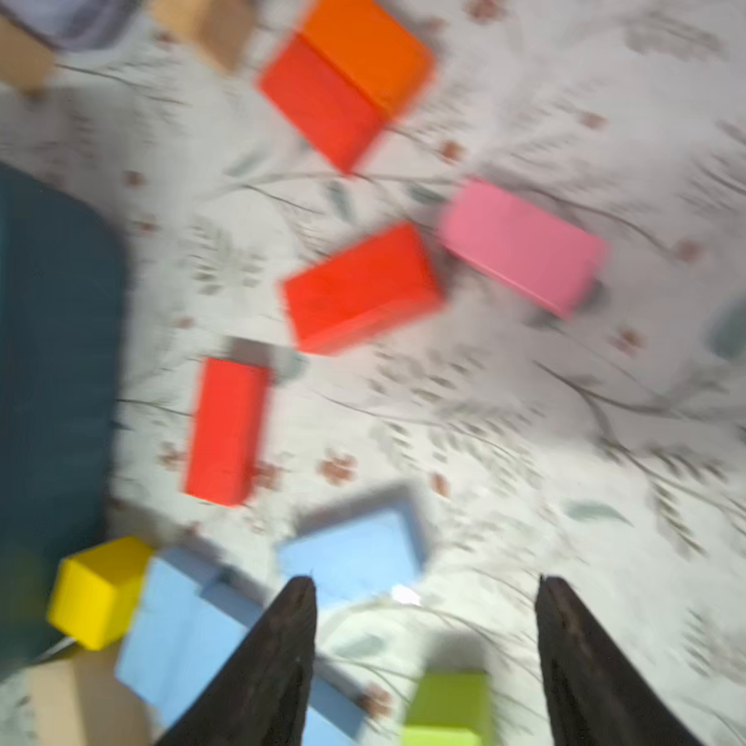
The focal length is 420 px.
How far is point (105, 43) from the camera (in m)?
0.231
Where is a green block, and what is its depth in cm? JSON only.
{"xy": [450, 708], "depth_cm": 15.5}
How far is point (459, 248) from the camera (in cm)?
16.5
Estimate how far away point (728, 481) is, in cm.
15.3
